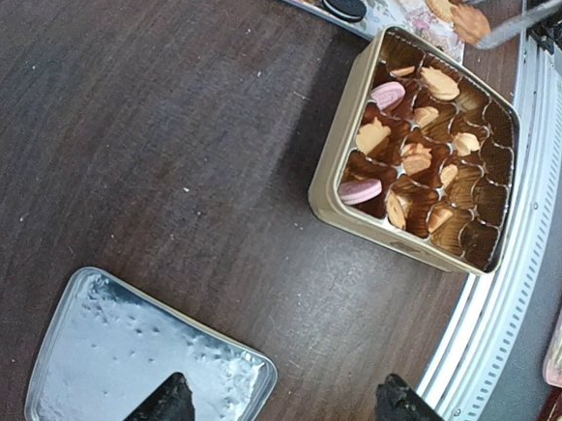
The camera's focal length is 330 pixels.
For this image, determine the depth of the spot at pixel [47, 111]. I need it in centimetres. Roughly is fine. 23 centimetres
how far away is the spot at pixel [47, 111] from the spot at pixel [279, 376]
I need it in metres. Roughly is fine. 0.31 metres
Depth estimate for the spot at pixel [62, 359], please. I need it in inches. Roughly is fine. 8 inches
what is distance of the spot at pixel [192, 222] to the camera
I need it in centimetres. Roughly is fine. 25 centimetres
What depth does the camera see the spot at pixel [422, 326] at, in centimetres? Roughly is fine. 29 centimetres
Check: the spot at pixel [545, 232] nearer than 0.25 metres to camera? No
